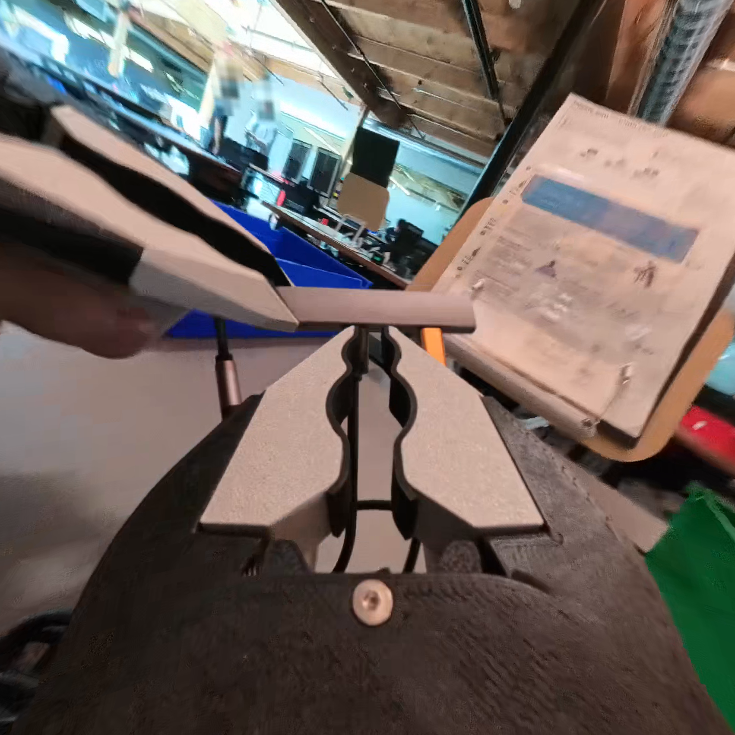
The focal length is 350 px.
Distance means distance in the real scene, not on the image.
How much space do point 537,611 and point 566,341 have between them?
423 mm

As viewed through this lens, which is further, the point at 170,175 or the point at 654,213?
the point at 654,213

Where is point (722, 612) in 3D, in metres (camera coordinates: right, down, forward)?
(0.253, 0.174, 0.249)

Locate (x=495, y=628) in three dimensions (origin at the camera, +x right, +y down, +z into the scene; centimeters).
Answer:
(1.7, 3.5, 4.8)

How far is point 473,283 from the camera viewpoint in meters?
0.451

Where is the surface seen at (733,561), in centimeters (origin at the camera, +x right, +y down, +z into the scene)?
(27.7, 14.6, 26.3)

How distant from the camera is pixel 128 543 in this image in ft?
0.202

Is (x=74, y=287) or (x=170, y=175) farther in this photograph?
(x=170, y=175)

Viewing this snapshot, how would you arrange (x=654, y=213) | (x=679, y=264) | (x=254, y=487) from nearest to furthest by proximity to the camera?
(x=254, y=487), (x=679, y=264), (x=654, y=213)

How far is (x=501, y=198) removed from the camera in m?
0.478

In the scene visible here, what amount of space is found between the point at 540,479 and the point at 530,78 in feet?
20.277

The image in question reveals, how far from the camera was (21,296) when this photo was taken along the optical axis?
0.105m

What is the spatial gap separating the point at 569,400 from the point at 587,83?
164.11 inches

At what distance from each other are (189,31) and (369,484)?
7.222 m

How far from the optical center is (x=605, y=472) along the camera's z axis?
1.838m

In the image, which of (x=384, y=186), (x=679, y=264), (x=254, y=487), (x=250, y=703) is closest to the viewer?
(x=250, y=703)

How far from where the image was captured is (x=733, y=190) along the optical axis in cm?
43.9

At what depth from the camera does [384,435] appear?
1.187 ft

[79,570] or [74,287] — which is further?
[79,570]

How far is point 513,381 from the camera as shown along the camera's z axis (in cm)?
39.1

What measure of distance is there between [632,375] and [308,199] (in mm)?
4416

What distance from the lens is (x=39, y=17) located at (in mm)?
4187

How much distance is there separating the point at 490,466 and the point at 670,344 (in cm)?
45.1
